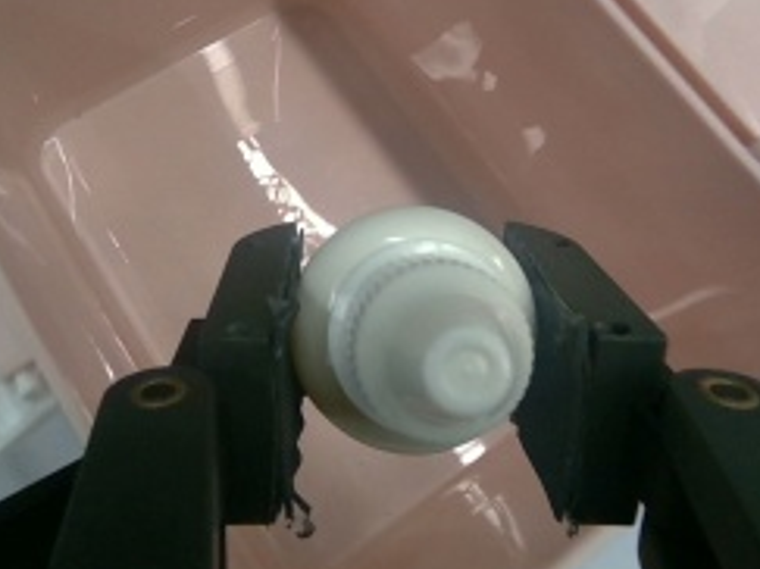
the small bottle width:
28 mm
